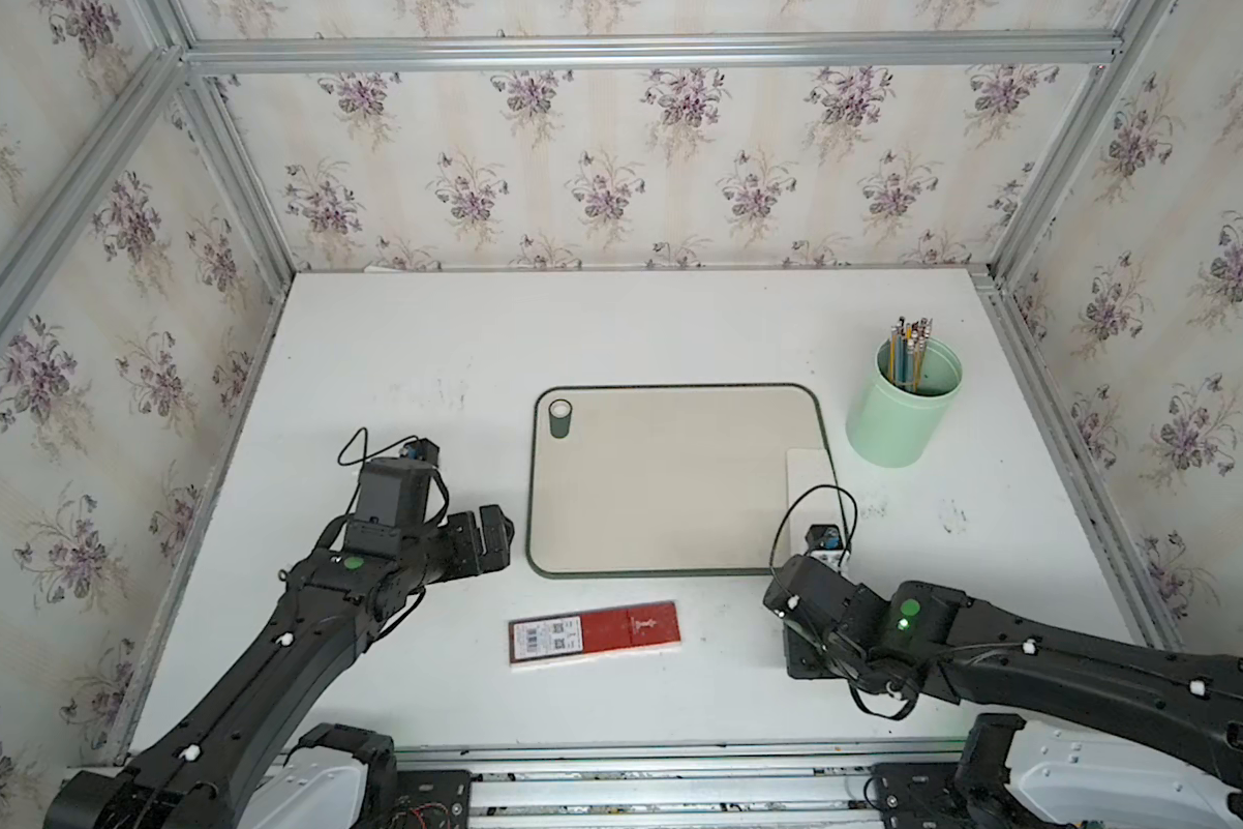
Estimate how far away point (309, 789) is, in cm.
57.8
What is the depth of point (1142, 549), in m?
0.98
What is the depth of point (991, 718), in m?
0.69
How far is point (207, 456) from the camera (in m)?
1.04
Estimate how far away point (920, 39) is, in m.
0.97
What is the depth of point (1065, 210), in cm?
113.6
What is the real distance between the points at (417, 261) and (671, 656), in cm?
74.6
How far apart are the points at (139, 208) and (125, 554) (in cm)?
40.7
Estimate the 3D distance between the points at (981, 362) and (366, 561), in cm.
91.9
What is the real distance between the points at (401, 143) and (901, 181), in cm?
75.6
